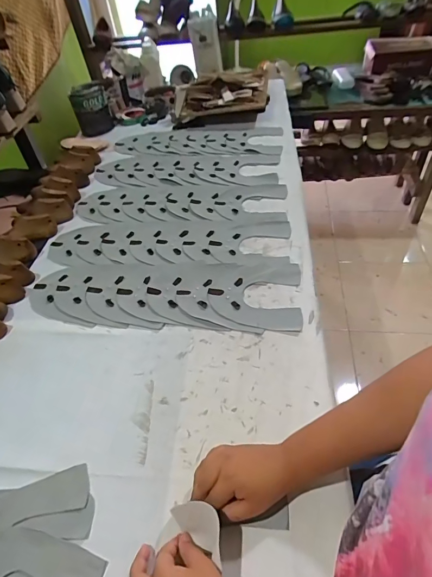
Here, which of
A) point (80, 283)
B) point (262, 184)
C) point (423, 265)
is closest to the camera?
point (80, 283)

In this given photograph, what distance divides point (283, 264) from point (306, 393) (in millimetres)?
266

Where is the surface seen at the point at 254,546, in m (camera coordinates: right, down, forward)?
(0.043, 0.287, 0.401)

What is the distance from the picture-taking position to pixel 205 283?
0.678 meters

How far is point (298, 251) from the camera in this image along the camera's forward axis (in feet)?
2.318

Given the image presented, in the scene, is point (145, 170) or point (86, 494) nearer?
point (86, 494)

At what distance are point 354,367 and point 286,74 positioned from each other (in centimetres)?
127.0

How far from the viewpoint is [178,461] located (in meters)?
0.470

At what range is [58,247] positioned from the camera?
796 millimetres

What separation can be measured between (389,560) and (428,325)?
1.457m

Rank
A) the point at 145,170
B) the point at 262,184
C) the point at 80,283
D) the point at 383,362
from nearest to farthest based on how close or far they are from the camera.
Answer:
the point at 80,283
the point at 262,184
the point at 145,170
the point at 383,362

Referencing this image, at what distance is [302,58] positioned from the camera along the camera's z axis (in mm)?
1819

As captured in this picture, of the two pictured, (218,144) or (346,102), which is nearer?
(218,144)

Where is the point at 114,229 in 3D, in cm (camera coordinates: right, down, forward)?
(-23.1, -13.5, 82.3)

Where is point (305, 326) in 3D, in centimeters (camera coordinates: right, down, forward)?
(14.6, 6.1, 58.7)

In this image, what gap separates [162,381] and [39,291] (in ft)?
1.097

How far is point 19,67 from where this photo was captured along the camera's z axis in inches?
61.71

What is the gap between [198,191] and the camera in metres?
0.892

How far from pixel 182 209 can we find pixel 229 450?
1.867ft

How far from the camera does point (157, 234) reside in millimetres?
794

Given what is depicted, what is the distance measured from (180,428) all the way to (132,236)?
45.0 centimetres

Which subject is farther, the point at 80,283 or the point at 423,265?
the point at 423,265

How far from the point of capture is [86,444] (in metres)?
0.498
